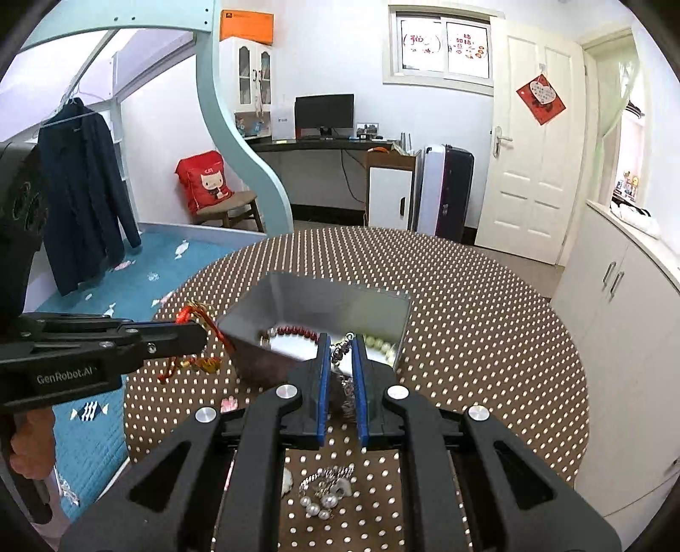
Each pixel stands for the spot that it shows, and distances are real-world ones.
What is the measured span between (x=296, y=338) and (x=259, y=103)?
2298mm

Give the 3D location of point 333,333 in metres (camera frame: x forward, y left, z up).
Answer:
(0.276, 0.007, -0.060)

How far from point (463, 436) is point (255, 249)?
442mm

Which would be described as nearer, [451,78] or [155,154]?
[155,154]

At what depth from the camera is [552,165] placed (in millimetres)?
1389

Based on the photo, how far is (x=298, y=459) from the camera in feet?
0.531

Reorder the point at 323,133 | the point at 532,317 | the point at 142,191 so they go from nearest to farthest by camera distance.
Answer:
1. the point at 532,317
2. the point at 142,191
3. the point at 323,133

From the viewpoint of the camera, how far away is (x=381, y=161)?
145.1 centimetres

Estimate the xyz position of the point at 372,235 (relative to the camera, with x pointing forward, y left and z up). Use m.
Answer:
(0.490, -0.061, 0.078)

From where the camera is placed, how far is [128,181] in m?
1.099

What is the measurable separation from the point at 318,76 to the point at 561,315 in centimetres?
240.5

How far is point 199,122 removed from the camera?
149.9cm

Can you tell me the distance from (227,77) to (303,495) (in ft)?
7.319

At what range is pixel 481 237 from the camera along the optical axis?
1.959 meters

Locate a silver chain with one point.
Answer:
[347, 382]

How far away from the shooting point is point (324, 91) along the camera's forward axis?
1803 mm

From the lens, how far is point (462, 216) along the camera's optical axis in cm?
160.0

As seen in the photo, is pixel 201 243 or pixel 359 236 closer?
pixel 359 236
